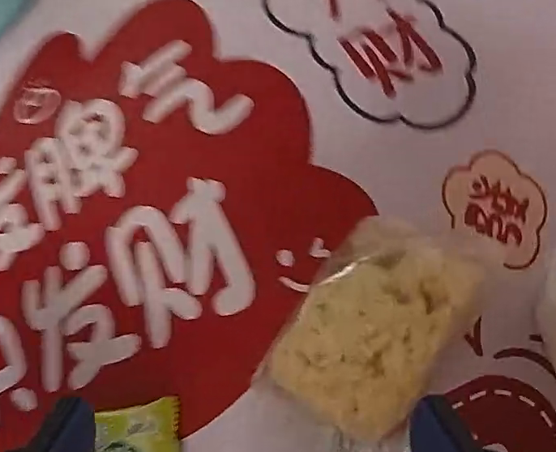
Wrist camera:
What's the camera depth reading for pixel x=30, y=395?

24.9 cm

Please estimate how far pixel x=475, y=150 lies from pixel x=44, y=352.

25.3 cm

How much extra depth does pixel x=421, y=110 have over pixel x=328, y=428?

3.6 cm

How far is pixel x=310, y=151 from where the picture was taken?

24.4 cm

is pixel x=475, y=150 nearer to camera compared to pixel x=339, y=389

No

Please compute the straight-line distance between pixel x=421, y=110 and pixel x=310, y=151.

5.9 cm

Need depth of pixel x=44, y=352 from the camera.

25.3 cm

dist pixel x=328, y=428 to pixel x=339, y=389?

3.2 cm

